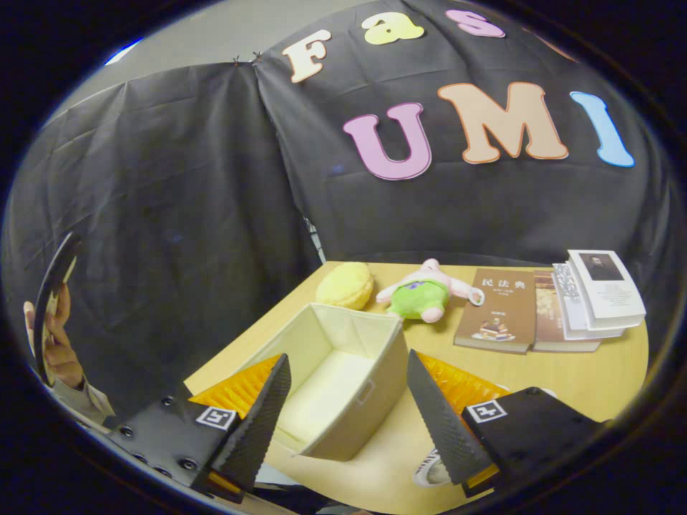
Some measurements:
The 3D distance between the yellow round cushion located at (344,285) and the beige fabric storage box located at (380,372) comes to 36 centimeters.
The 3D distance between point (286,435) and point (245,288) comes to 65 centimeters.
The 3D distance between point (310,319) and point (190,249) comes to 54 centimeters.
